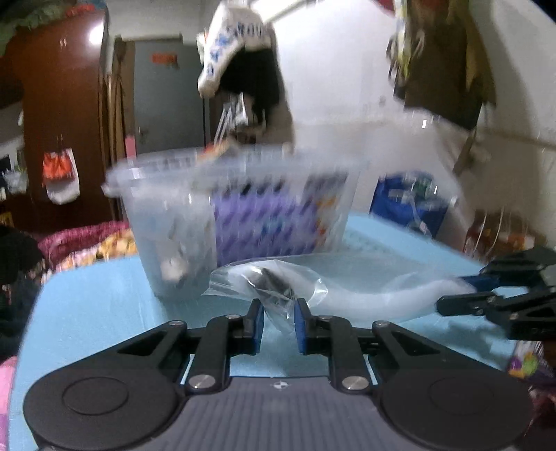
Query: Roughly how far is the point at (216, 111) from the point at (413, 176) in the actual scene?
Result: 2.25 m
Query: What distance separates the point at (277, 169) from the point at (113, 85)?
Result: 2.74 m
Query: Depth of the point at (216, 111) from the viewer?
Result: 2.35 m
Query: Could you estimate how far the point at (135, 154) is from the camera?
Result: 2.15 m
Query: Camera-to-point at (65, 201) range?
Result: 1.64 m
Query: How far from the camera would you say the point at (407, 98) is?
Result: 0.51 m
